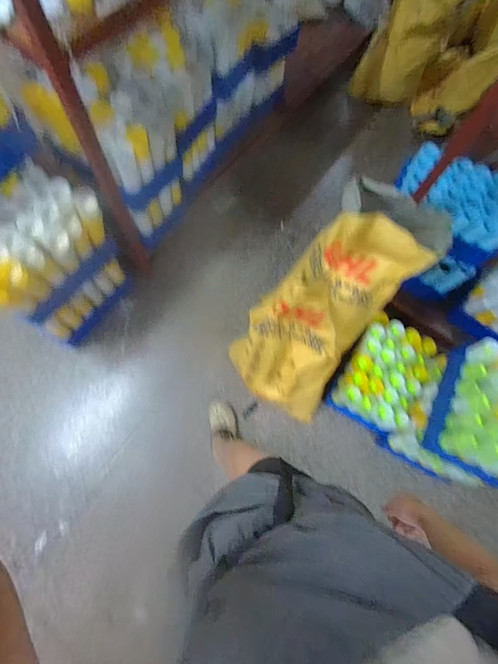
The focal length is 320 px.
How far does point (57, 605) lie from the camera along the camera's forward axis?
3.609 ft

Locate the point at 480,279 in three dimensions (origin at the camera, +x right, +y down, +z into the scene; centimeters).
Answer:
(92.4, -20.8, 127.1)

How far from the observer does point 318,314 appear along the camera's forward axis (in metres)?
1.01

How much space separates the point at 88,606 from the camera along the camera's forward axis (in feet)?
3.67

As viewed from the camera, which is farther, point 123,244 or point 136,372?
point 136,372

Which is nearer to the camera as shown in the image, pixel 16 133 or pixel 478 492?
pixel 16 133

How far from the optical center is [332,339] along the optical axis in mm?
1041

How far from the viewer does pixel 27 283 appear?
2.874ft

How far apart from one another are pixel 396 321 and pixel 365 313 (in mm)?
213

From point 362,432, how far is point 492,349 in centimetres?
54.5

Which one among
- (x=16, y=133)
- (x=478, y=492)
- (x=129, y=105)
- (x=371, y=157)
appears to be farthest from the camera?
(x=371, y=157)

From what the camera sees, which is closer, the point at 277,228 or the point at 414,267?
the point at 414,267

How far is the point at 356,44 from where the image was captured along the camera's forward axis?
2.09m

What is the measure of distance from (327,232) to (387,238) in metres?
0.18

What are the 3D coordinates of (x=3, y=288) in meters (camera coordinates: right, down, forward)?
(-0.648, -0.114, 0.842)

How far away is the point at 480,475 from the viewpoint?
3.216 feet

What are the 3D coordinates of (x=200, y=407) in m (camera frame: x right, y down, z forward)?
(-0.195, 0.304, 1.292)

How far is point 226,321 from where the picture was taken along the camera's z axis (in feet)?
4.63

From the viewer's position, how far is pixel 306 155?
5.745ft

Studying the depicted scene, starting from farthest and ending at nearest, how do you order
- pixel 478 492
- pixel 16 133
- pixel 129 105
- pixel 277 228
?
1. pixel 277 228
2. pixel 478 492
3. pixel 129 105
4. pixel 16 133

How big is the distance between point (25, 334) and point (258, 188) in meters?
1.25

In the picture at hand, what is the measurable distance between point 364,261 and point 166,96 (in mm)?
866

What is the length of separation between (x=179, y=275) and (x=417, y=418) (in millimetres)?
1117
